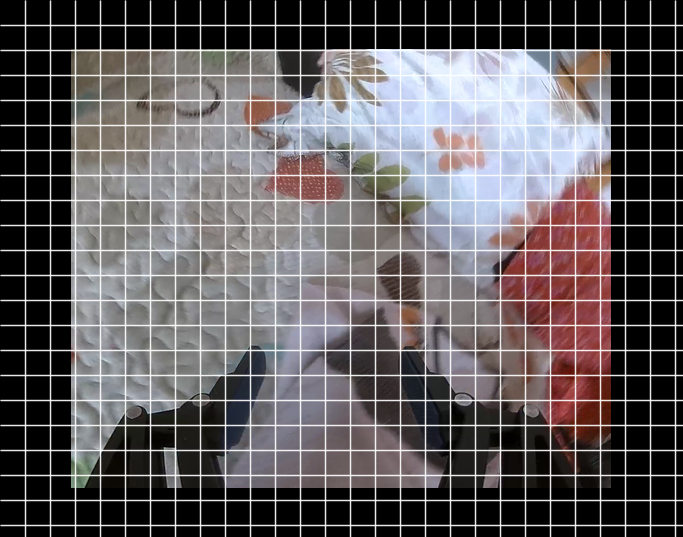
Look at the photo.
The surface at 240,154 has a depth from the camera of 22.4 centimeters.
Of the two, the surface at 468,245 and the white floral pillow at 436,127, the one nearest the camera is the white floral pillow at 436,127.
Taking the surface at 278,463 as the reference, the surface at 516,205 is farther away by 14.6 centimeters.
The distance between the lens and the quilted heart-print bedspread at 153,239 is 14.7 centimeters.
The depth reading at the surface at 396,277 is 27.7 centimeters.
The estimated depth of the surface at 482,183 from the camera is 27.4 centimeters.
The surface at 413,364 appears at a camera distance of 9.7 centimeters.
